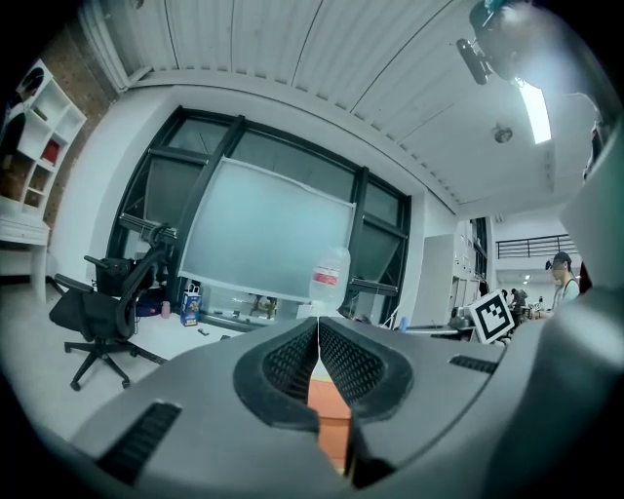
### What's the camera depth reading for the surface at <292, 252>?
1.49 metres.

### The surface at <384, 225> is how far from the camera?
1.79 metres.

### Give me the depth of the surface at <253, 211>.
1.37 metres.

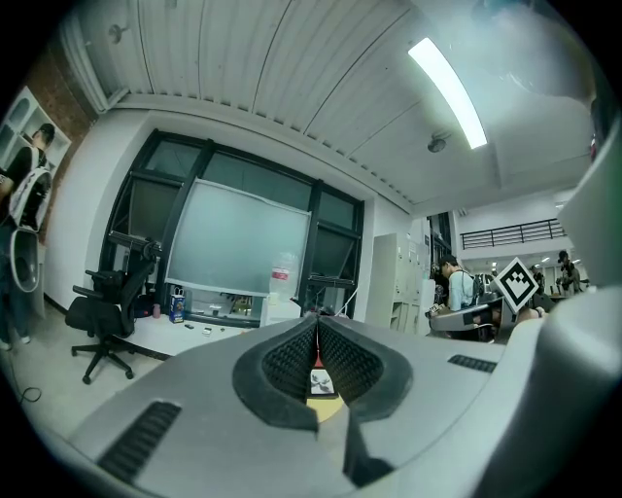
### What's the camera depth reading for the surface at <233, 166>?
1.73 metres.

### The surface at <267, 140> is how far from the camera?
1.54 metres.

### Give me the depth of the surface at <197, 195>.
1.44 metres.

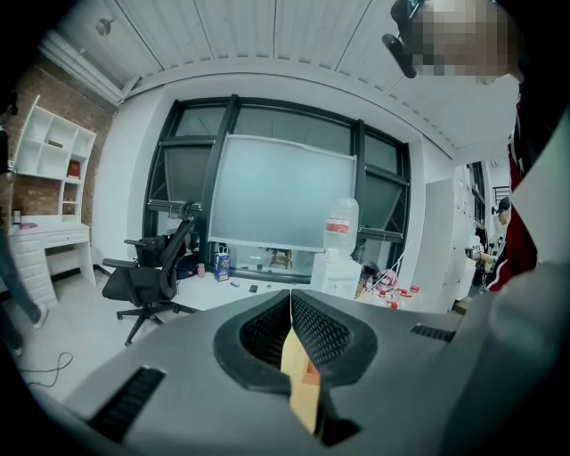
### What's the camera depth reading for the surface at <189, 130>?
1.34 metres.

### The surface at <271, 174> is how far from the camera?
1.43 metres.

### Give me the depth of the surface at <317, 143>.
1.54 metres.

